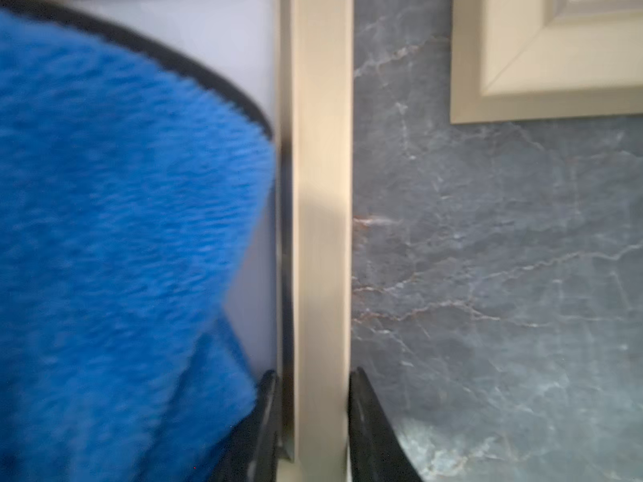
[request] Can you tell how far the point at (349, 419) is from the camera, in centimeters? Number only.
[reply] 9
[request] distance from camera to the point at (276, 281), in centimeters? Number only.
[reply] 9
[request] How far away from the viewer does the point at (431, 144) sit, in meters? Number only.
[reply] 0.09
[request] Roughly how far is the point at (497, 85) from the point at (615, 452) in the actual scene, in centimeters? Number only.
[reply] 12
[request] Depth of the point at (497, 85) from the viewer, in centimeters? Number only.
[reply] 8
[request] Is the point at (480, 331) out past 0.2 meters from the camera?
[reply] No.
